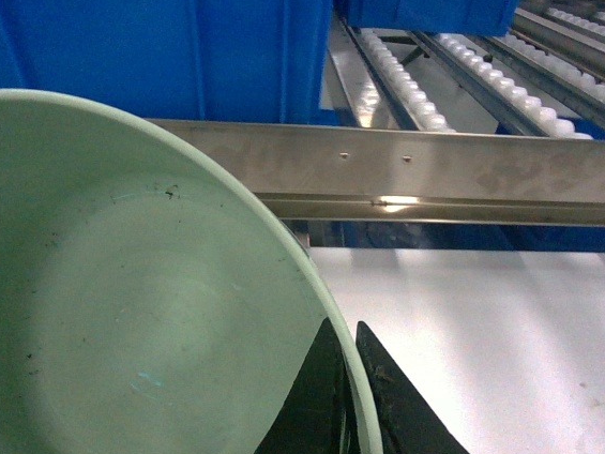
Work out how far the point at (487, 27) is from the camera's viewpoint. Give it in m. Maybe 0.839 m.
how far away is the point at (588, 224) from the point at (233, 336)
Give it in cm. 48.6 cm
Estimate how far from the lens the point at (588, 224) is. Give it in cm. Maybe 46.4 cm.
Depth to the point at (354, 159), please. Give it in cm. It's about 39.0 cm away.
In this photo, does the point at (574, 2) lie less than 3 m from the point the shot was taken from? Yes
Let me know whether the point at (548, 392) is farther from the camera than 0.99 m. No
